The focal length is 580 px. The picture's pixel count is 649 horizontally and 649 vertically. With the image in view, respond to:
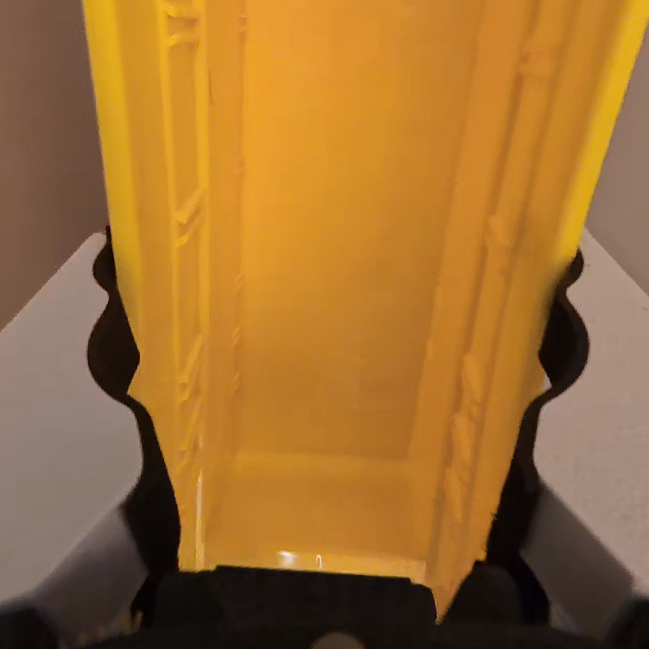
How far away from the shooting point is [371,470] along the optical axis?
257 mm

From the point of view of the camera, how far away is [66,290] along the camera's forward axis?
0.107m

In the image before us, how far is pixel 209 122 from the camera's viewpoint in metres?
0.158

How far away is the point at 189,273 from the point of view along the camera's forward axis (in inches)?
6.15

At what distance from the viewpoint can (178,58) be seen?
128mm
